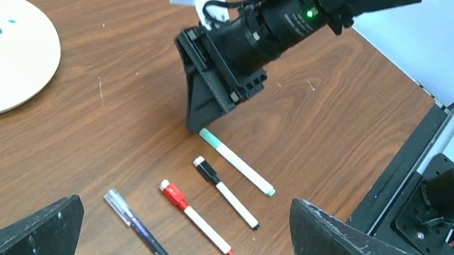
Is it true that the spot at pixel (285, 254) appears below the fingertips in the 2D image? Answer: yes
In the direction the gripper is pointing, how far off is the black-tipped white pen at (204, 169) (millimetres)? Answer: 190
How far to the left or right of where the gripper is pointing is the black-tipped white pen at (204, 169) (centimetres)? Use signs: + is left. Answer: -1.1
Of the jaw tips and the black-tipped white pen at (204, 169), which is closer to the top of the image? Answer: the black-tipped white pen at (204, 169)
